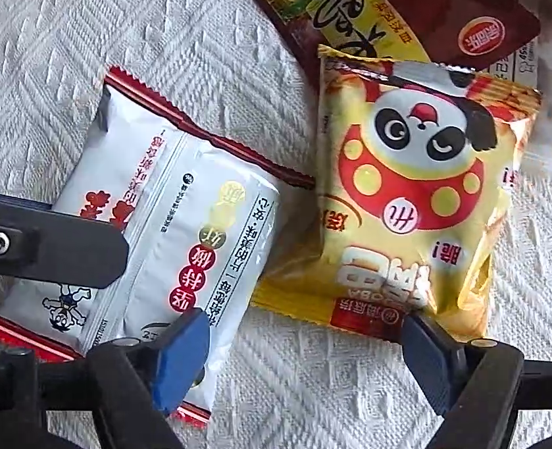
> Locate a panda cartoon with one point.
column 421, row 187
